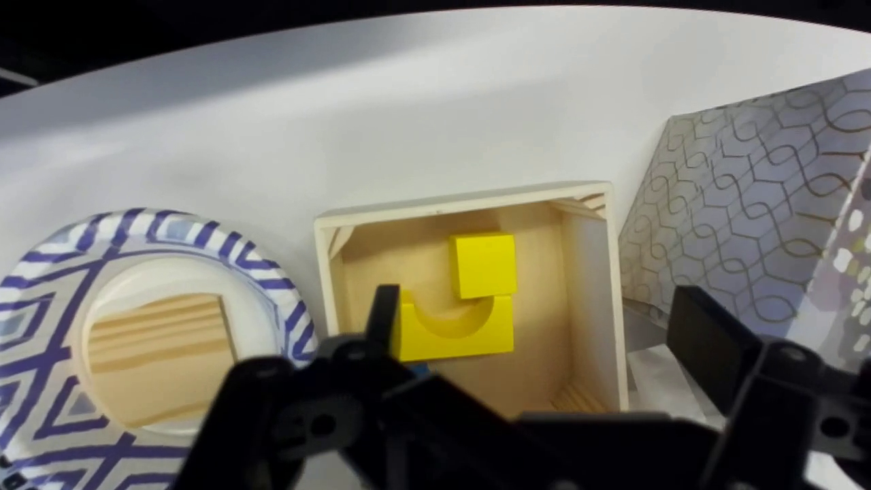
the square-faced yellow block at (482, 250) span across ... 1.2 inches.
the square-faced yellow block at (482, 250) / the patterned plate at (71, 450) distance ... 8.6 inches.
